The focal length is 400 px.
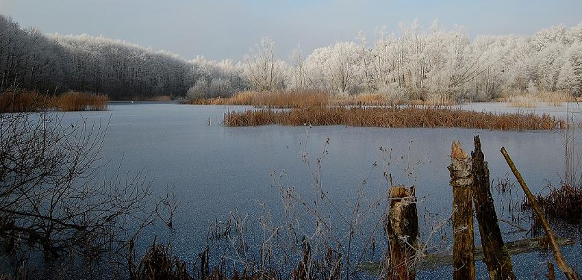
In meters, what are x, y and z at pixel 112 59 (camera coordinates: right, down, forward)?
(-15.25, -6.85, 34.31)

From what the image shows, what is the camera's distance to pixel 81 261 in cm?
213

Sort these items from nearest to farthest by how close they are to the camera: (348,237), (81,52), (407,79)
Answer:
(348,237) → (407,79) → (81,52)

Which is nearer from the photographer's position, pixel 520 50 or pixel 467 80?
pixel 467 80

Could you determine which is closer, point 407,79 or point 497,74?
point 407,79

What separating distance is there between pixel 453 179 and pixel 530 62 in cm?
3224

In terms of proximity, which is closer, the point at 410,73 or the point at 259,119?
the point at 259,119

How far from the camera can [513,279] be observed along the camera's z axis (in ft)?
5.04

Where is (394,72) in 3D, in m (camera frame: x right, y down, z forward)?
(4.72, -3.10, 18.38)

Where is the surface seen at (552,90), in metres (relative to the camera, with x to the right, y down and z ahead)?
(15.75, -2.97, 24.14)

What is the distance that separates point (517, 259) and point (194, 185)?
2634 millimetres

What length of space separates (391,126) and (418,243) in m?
7.75

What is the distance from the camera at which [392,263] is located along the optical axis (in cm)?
151

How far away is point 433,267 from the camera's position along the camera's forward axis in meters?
1.89

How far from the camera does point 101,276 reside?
195 centimetres

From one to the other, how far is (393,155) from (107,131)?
5508 millimetres

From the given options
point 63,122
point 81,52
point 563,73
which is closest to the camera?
point 63,122

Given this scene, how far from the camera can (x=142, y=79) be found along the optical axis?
115 ft

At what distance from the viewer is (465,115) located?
899 centimetres

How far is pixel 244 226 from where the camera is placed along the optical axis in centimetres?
259

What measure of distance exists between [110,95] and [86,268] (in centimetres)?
3117

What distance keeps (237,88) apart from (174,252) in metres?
33.0

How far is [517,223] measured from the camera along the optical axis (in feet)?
8.66
